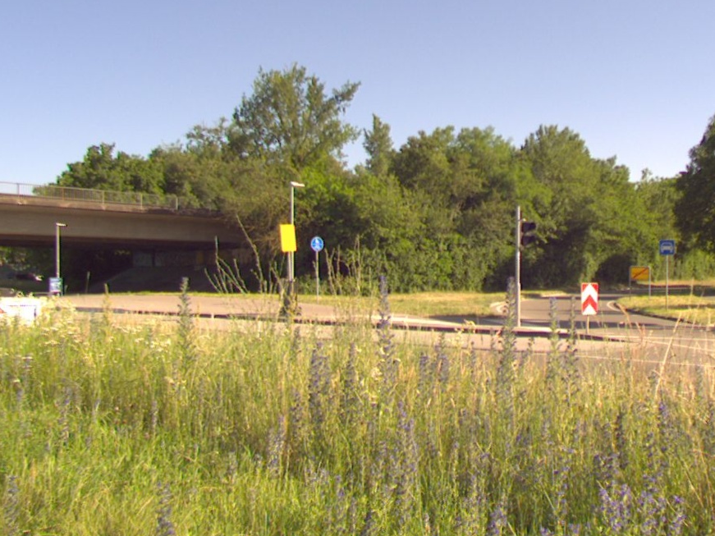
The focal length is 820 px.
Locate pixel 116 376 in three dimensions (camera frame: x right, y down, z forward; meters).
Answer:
(-2.08, 0.91, 7.38)

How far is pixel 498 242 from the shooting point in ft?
221

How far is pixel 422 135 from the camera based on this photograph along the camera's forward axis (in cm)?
7324

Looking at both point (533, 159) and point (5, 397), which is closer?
point (5, 397)

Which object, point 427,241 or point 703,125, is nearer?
point 427,241

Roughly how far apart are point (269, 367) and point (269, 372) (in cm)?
7

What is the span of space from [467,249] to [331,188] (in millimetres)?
11587

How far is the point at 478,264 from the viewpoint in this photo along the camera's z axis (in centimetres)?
6424

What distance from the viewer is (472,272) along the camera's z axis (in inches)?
2512

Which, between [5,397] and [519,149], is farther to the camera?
[519,149]

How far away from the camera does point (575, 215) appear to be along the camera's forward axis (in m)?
72.5

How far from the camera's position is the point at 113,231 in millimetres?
61210

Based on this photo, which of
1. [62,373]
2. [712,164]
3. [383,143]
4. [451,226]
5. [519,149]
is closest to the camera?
[62,373]

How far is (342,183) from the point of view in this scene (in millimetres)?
65064

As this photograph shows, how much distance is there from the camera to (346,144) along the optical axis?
63511mm

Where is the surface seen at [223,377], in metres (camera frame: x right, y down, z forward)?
(-1.00, 0.80, 6.36)

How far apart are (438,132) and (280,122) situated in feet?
60.9

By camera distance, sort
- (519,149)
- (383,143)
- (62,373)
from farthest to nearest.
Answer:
1. (519,149)
2. (383,143)
3. (62,373)

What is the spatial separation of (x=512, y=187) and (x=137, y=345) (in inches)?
2371

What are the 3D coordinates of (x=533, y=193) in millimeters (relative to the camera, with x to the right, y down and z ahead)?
(15008, -6160, 68198)

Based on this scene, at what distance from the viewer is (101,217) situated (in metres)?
58.8

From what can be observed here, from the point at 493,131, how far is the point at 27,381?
66376 millimetres

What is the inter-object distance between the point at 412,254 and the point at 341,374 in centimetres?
5384
